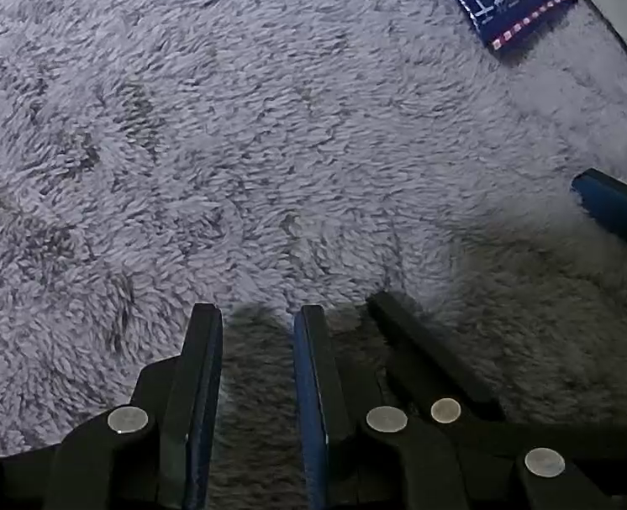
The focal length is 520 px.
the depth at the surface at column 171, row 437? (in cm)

about 7.6 cm

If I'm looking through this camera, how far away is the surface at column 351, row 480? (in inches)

about 3.0 in

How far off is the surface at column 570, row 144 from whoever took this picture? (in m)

about 0.167 m

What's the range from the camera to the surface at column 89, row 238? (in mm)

about 132 mm

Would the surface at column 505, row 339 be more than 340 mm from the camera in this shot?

no

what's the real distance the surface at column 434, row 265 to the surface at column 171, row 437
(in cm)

about 9.3 cm

